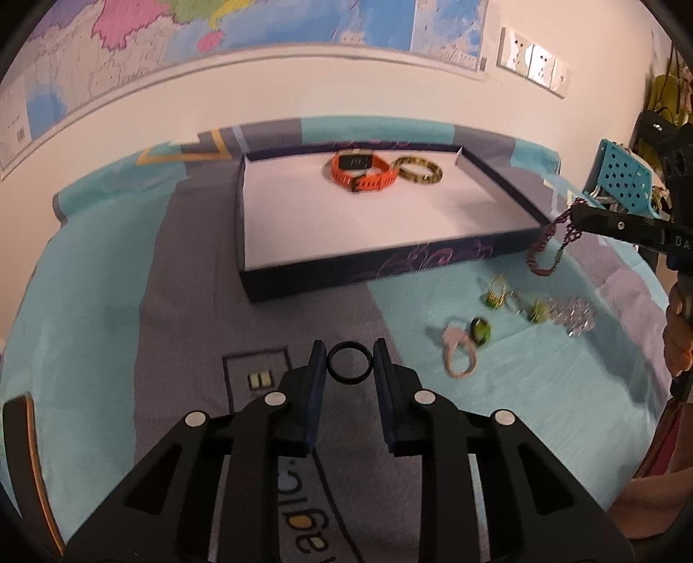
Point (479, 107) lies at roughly 35.9 cm from the camera.
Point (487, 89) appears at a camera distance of 33.4 cm.
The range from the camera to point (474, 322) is 15.6 cm.
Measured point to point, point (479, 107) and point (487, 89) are 4.2 cm apart.
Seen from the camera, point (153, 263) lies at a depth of 18.1 cm.
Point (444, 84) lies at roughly 32.1 cm from the camera.
